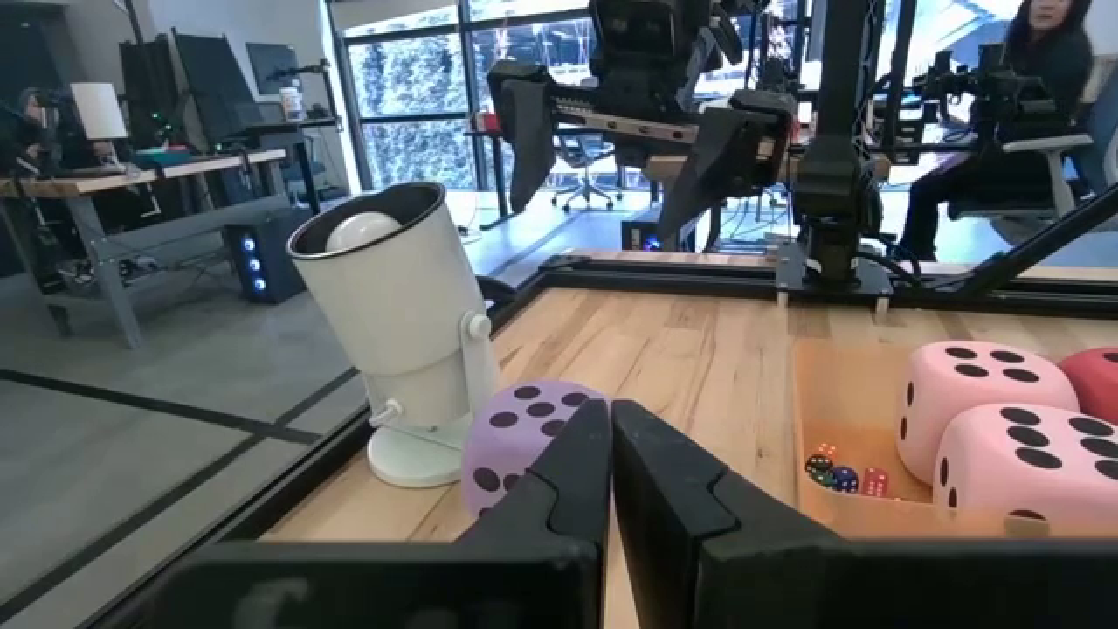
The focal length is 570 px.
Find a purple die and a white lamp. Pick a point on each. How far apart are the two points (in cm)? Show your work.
Purple die: at (526, 413), depth ~ 33.8 cm
White lamp: at (378, 254), depth ~ 32.9 cm
Difference in the image plane ~ 12.7 cm
Depth difference = 33.8 - 32.9 = 0.9 cm
Straight-line distance = sqrt(difference in the image plane**2 + depth difference**2) = sqrt(12.7**2 + 0.9**2) = 12.7 cm
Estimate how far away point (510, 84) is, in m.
0.333
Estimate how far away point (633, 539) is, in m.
0.088
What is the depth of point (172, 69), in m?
3.335
